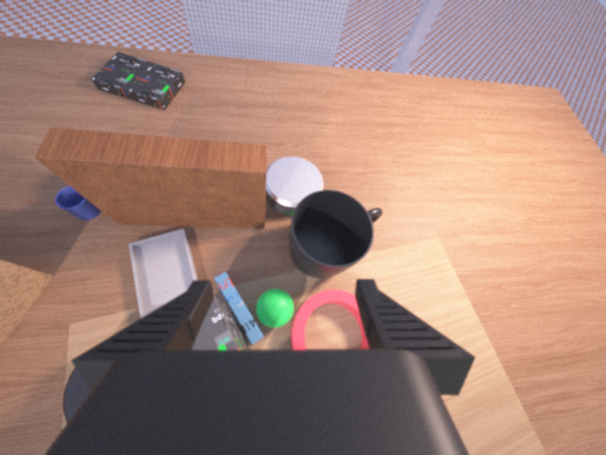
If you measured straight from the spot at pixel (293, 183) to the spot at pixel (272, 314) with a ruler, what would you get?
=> 0.174 metres.
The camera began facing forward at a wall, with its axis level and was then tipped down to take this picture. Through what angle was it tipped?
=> 65°.
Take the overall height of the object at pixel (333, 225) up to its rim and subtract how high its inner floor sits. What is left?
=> 0.072 metres.
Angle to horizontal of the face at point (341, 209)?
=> 87°.
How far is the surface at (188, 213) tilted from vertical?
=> 0°.
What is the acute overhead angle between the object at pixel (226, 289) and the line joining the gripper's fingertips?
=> 55°.
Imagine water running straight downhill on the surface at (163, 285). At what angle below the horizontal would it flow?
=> 0°.
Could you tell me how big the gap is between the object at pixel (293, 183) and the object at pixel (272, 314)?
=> 0.109 metres.
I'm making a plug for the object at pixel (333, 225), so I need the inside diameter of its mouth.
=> 0.091 metres.
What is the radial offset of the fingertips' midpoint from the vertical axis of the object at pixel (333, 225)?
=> 0.111 metres.
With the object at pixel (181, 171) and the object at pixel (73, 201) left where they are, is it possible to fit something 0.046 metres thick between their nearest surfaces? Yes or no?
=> No.
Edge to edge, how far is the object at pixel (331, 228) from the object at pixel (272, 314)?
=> 0.035 metres.
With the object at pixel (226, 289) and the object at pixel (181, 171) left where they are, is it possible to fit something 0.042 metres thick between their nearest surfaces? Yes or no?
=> Yes.
